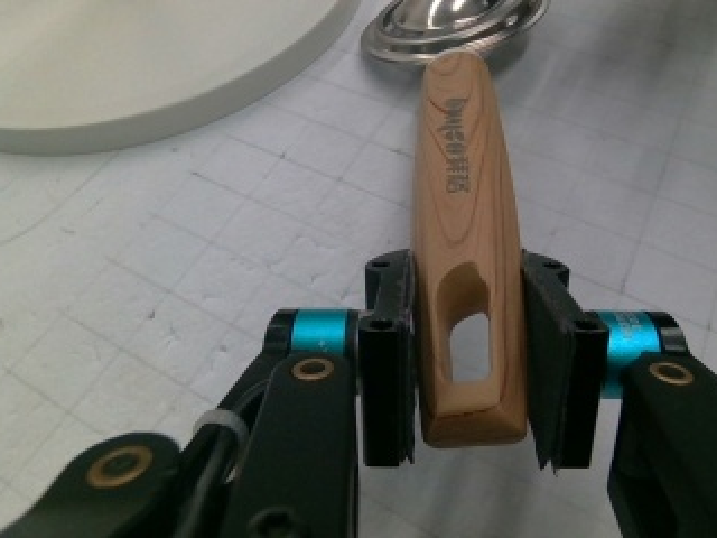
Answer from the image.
the wooden handle near column 464, row 240 grip opening	2.0 cm
estimated depth of the wooden handle near column 464, row 240	9.1 cm
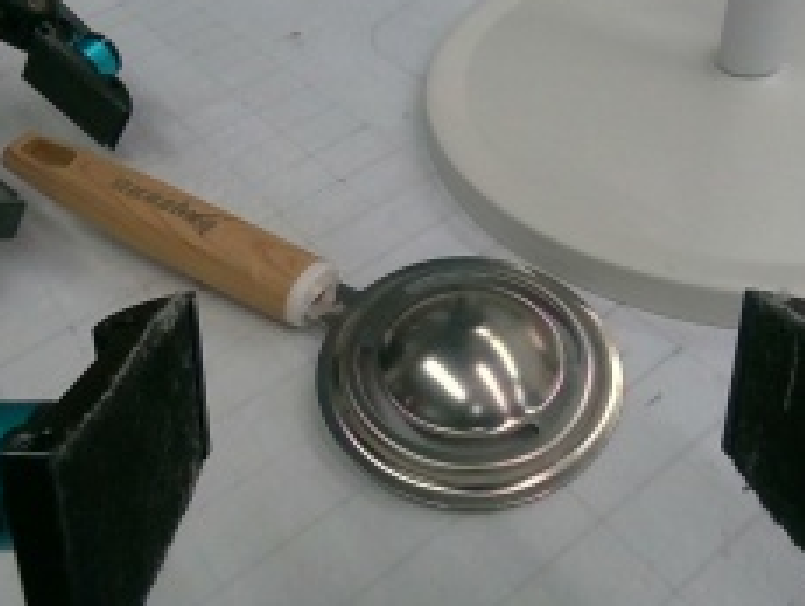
estimated depth of the wooden handle near column 183, row 232	21.1 cm
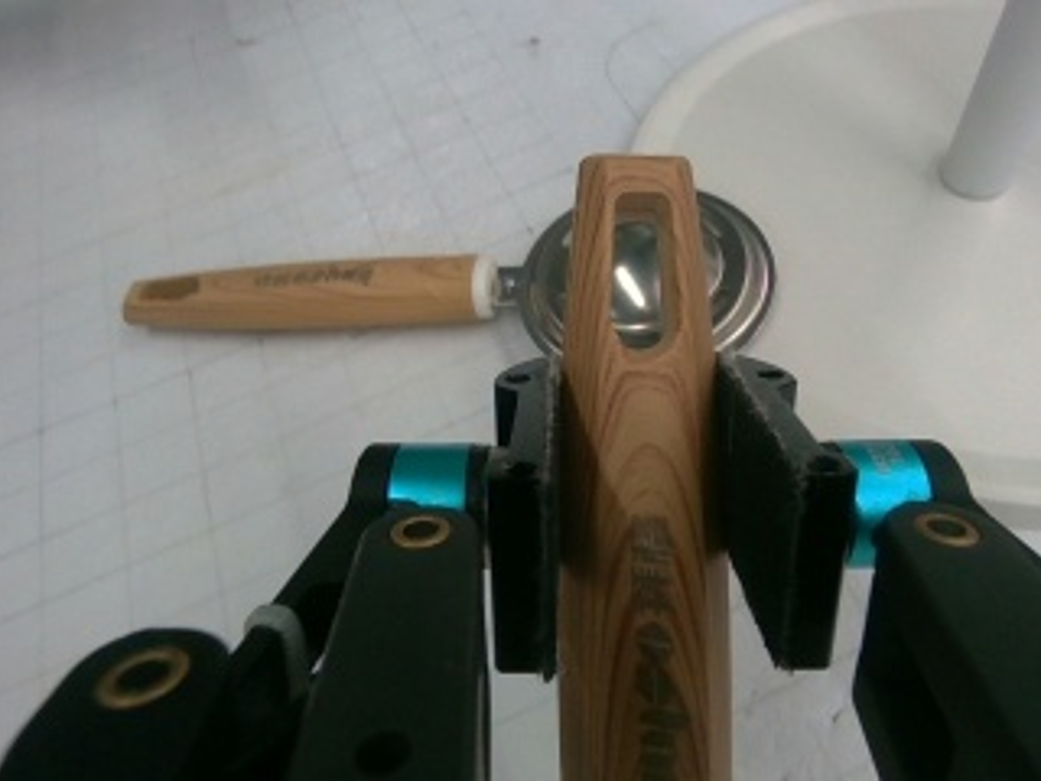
estimated depth of the wooden handle near column 392, row 291	20.6 cm
